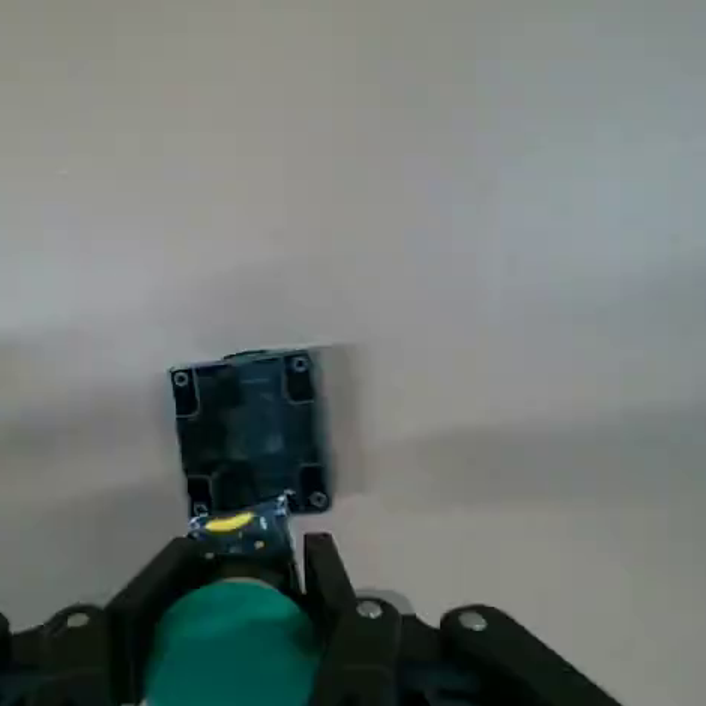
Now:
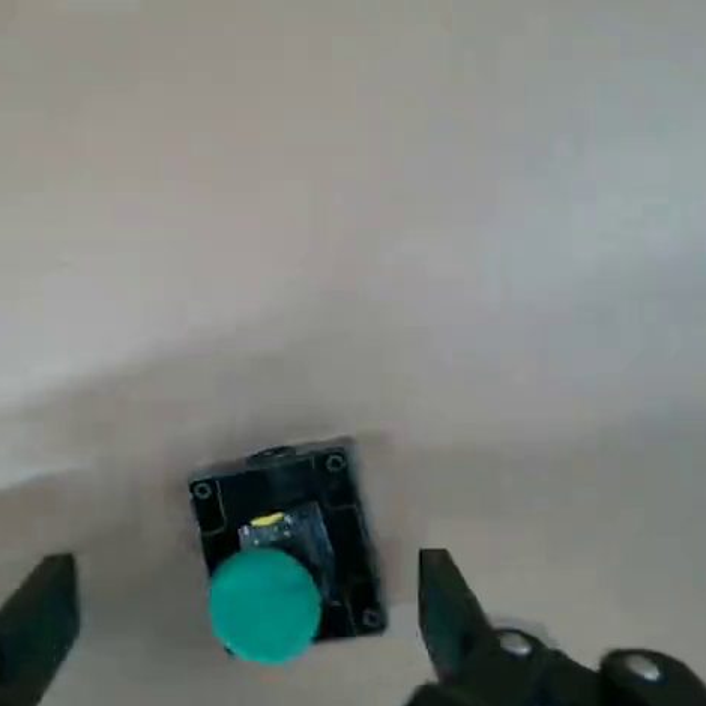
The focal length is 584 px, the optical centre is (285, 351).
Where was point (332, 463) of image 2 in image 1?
[298, 363]
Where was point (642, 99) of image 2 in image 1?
[609, 66]
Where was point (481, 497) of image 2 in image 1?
[424, 409]
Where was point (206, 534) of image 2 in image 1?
[181, 416]
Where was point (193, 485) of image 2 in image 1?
[173, 374]
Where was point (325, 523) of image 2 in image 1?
[285, 414]
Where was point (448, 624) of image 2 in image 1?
on the gripper
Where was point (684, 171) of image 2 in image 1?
[636, 136]
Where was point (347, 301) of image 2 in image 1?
[326, 225]
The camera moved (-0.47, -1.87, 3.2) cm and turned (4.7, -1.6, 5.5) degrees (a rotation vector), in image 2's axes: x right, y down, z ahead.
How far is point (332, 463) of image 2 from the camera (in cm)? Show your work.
Match in image 1: (298, 363)
Lens distortion: small
With the camera's turn undone = (298, 363) rotated by (-4.7, 1.6, -5.5) degrees = (318, 409)
Shift in y = 409 - 463 = -54 px
Pixels from centre = 409 - 351 = 58 px
Depth = (focal length * move down - pixels from centre * move ahead) / shift = (584 * (-1.87) - 58 * 3.2) / (-54) = (-1092.08 - 185.6) / (-54) = -1277.68 / (-54) = 23.7 cm
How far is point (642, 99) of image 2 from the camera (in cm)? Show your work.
Match in image 1: (609, 66)
Lens distortion: small
With the camera's turn undone = (609, 66) rotated by (-4.7, 1.6, -5.5) degrees = (592, 90)
Shift in x = 592 - 642 = -50 px
Pixels from centre = 592 - 285 = 307 px
Depth = (focal length * move right - pixels from centre * move ahead) / shift = (584 * (-0.47) - 307 * 3.2) / (-50) = (-274.48 - 982.4) / (-50) = -1256.88 / (-50) = 25.1 cm
